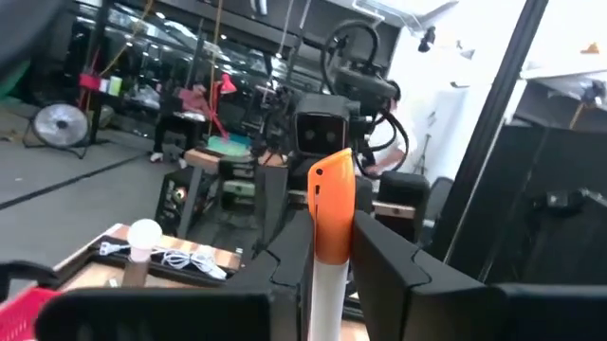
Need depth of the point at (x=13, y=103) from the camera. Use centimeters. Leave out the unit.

401.1

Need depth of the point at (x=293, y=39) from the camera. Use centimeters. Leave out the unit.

445.0

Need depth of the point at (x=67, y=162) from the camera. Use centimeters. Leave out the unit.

332.7

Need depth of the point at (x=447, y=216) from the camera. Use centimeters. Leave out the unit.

67.6

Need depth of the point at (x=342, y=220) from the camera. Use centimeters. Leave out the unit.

9.5

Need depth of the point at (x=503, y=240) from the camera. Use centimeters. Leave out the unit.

241.5

